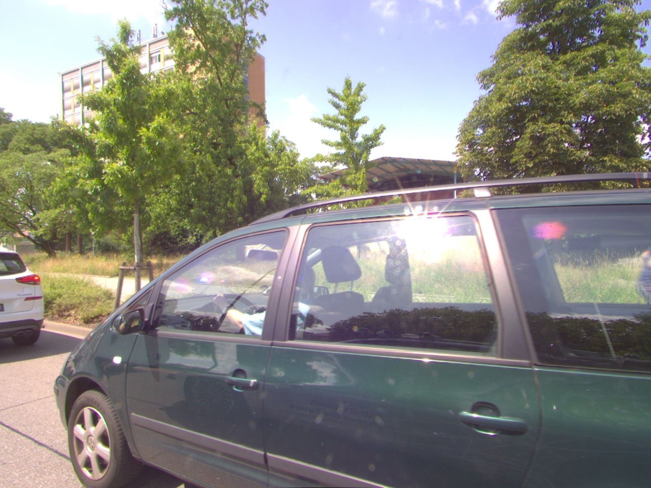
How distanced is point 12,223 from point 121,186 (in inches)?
1306

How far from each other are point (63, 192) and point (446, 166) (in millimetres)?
33867

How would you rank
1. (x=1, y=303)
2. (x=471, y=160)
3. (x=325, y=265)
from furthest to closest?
(x=471, y=160), (x=1, y=303), (x=325, y=265)

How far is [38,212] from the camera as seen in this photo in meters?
29.3

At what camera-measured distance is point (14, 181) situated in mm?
26323

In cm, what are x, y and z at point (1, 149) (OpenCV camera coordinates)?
(-4168, -1170, 5129)

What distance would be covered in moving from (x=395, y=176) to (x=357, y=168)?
117ft

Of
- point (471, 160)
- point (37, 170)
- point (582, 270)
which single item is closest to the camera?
point (582, 270)

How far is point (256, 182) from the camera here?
19277 millimetres

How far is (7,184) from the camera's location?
29.0 metres

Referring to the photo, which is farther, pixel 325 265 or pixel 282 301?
pixel 282 301

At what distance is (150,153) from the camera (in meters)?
7.39

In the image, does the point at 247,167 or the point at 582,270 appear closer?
the point at 582,270

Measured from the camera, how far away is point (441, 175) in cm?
4692

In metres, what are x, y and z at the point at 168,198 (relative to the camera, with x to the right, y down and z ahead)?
(-8.03, -2.25, 20.40)

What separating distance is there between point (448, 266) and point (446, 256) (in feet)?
0.56

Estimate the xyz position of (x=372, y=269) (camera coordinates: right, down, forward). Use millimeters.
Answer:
(198, 104, 1703)

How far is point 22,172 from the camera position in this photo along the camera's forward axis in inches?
1105

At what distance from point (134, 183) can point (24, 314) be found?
2.96 m

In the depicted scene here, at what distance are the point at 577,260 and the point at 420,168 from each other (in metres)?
42.7

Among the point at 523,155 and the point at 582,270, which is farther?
the point at 523,155

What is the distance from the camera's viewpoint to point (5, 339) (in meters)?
7.04

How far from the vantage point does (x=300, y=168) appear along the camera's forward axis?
59.0 ft
